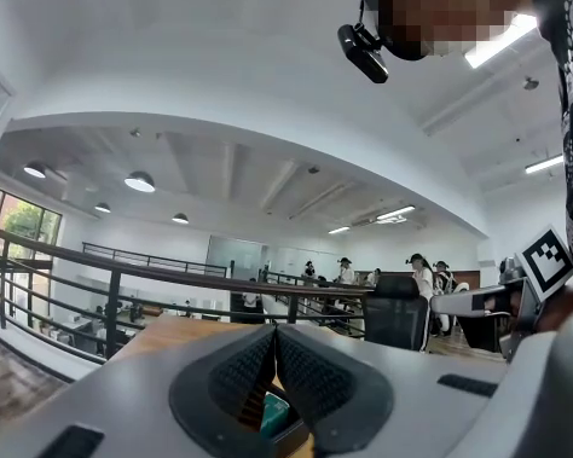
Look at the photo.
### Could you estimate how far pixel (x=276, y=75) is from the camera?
1.66 m.

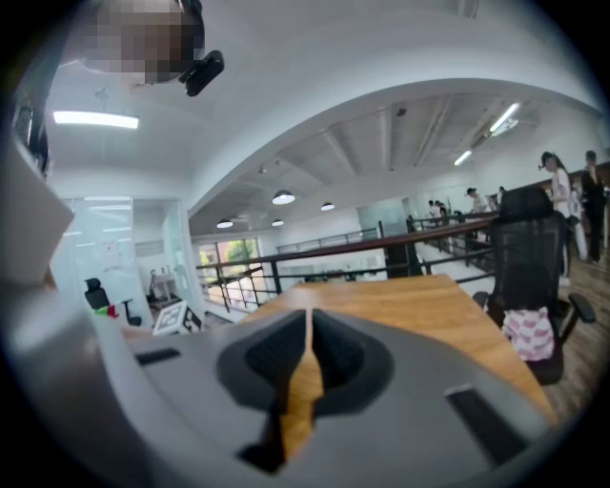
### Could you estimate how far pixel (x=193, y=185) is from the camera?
2.31 m.

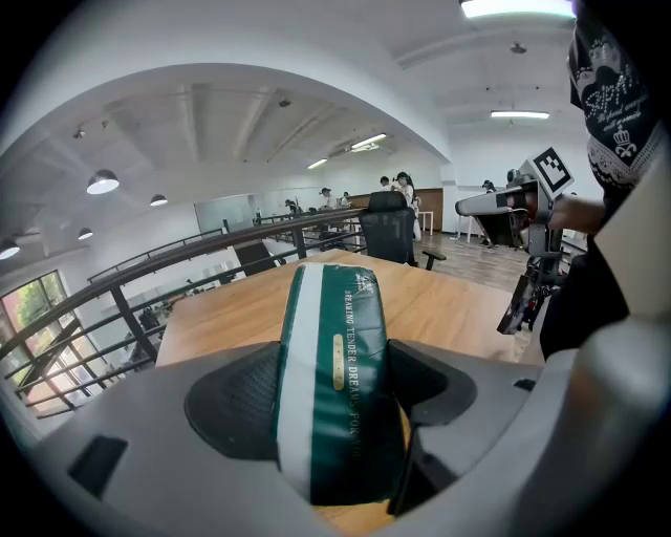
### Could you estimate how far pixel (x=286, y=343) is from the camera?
0.08 m.

